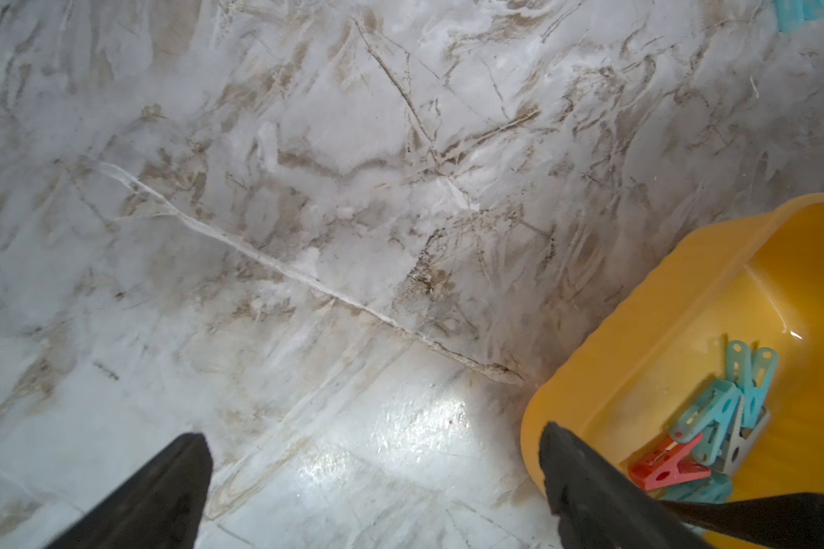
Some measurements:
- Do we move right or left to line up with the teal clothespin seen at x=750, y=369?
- Right
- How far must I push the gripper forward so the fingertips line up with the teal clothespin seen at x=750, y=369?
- 127 mm
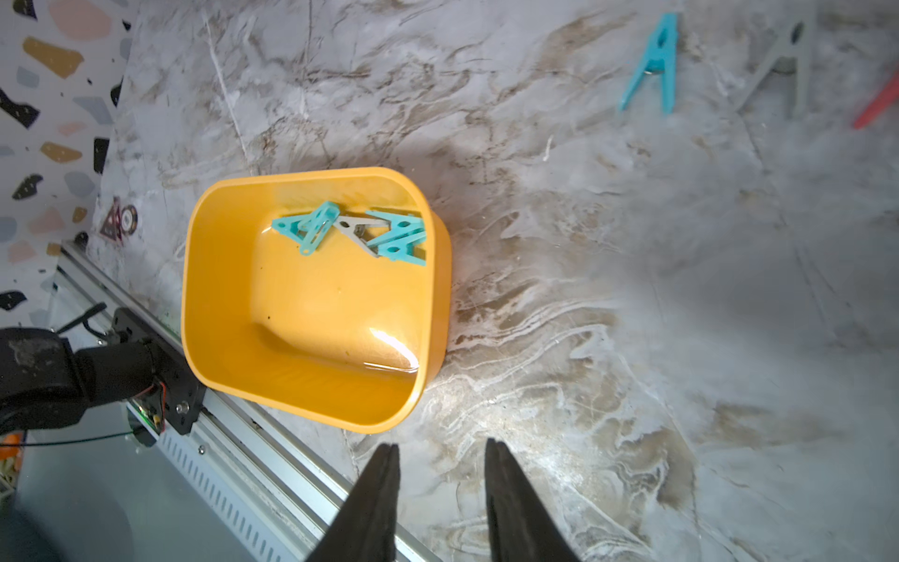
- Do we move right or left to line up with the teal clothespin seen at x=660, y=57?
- Right
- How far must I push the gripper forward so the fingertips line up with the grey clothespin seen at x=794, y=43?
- 144 mm
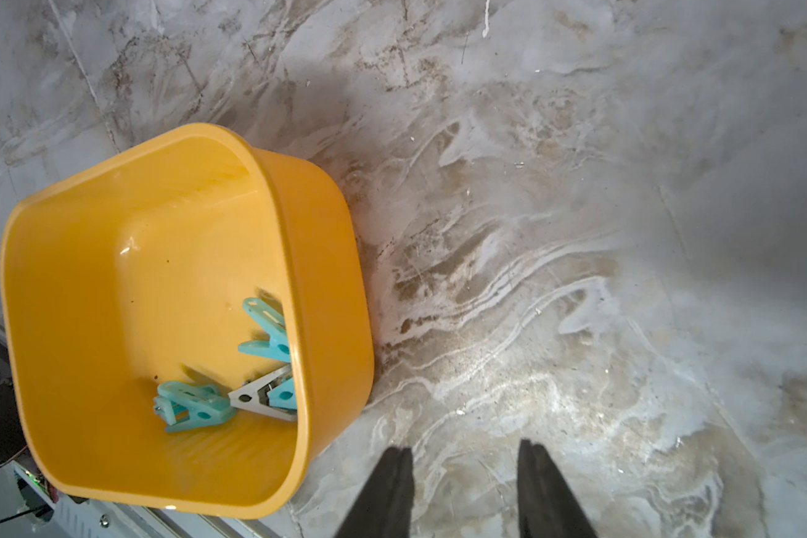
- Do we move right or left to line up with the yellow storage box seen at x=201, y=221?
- Left
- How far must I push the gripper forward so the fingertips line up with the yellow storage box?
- 186 mm
